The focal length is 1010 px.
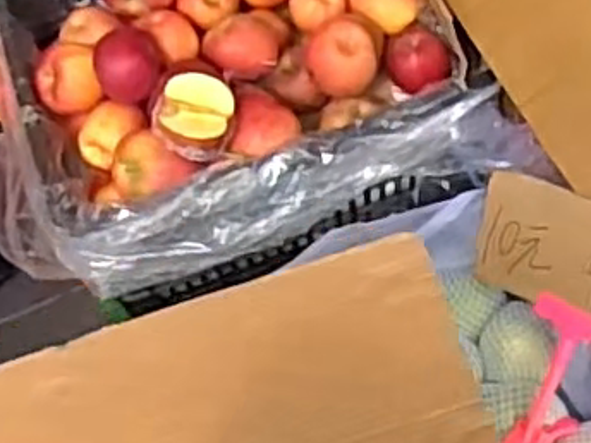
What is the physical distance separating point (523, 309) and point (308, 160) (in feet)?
0.88

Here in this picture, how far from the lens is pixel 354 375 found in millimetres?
767

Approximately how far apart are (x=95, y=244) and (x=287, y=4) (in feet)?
1.32

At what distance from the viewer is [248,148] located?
104.2 centimetres

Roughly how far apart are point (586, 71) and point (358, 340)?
357 millimetres

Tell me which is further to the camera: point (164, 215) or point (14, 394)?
point (164, 215)

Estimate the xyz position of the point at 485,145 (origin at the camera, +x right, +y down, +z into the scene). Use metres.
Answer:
(0.216, -0.087, 1.129)

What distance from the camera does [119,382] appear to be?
805 mm

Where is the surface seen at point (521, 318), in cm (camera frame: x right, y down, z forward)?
(23.1, 9.9, 101.9)

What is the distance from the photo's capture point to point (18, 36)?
116.4cm

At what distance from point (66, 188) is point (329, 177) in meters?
0.26

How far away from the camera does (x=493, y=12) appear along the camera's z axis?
100.2 cm

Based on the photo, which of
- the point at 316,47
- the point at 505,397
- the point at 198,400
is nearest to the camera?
the point at 198,400

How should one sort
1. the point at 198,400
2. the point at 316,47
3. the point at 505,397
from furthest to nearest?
1. the point at 316,47
2. the point at 505,397
3. the point at 198,400

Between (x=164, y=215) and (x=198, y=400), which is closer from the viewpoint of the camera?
(x=198, y=400)

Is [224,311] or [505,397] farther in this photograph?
[505,397]

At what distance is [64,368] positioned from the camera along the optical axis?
0.81 metres

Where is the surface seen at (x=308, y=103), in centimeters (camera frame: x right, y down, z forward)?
(1.5, -13.6, 116.5)

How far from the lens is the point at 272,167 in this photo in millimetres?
1009

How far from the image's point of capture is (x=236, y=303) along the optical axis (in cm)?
83.0

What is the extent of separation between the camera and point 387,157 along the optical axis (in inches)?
41.42

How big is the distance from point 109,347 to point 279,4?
0.55 meters

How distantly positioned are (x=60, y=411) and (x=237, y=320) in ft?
0.48
